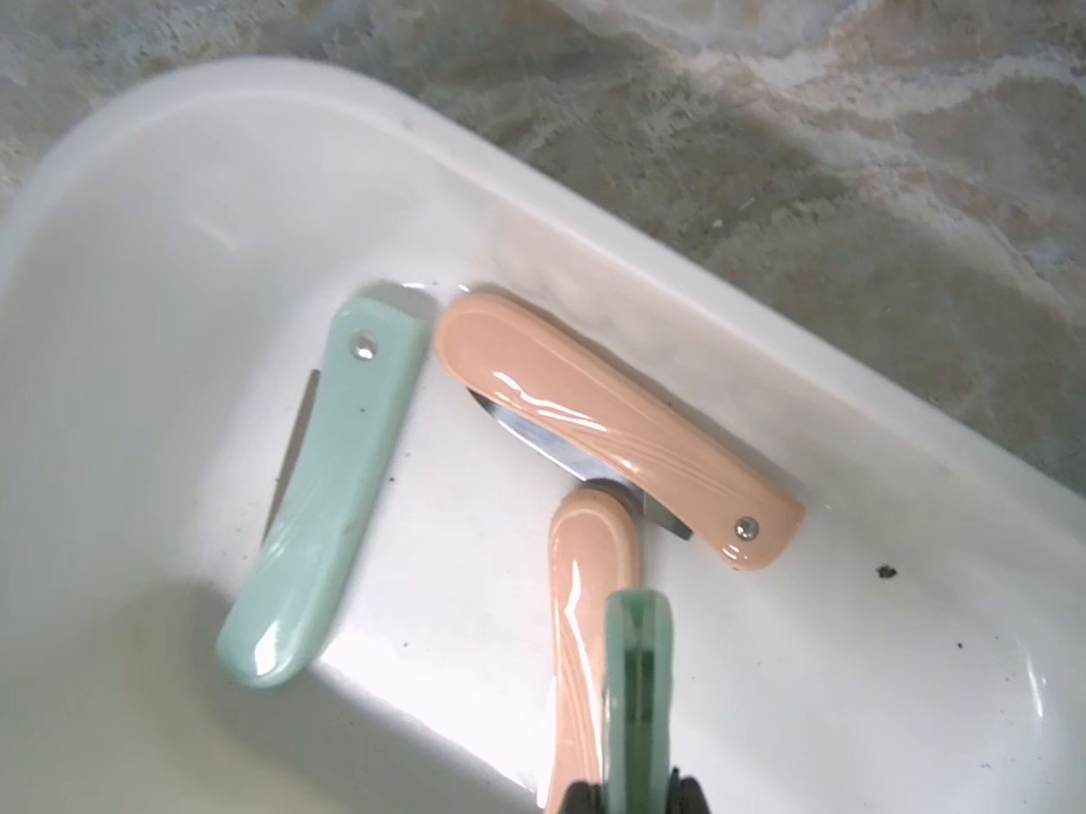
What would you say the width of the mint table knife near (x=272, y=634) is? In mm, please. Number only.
21
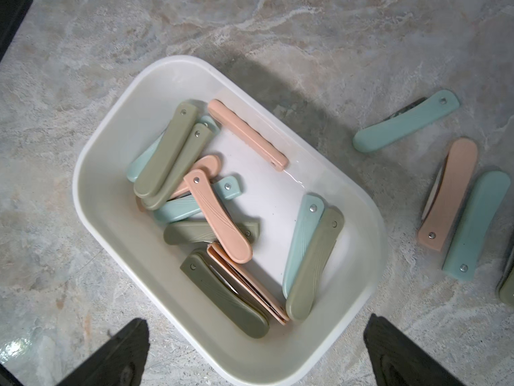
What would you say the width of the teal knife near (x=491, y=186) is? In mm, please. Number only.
24
